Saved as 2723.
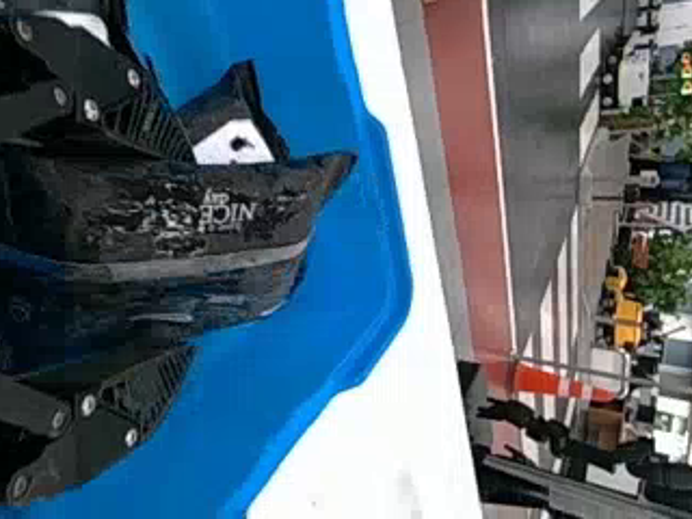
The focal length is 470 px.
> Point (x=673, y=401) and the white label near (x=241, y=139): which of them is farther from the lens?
Point (x=673, y=401)
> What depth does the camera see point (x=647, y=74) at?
7.7 m
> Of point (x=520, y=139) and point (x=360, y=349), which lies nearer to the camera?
Point (x=360, y=349)
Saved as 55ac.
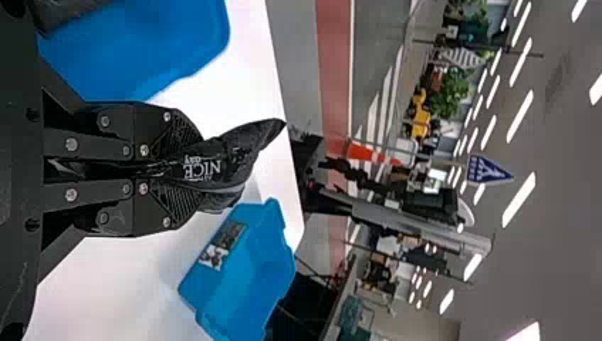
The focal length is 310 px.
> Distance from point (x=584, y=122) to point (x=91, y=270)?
5.2 m
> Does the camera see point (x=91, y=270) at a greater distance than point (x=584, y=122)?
No
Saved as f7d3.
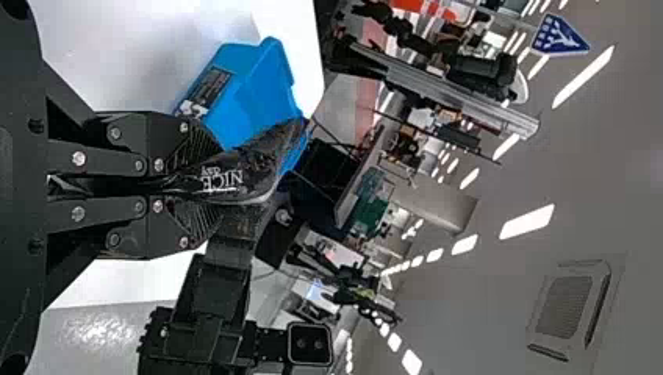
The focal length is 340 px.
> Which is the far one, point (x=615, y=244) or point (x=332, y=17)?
Point (x=615, y=244)
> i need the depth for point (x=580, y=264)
2.8 m
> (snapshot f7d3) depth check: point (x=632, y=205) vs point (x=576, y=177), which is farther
Point (x=576, y=177)
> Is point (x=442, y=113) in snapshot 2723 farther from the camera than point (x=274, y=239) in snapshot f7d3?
No
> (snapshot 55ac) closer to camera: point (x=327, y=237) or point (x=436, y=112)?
Point (x=327, y=237)
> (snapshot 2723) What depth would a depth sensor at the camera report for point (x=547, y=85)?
4.5 m
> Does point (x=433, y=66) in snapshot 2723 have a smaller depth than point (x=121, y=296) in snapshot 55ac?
No
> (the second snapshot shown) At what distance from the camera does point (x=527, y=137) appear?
5.9 m
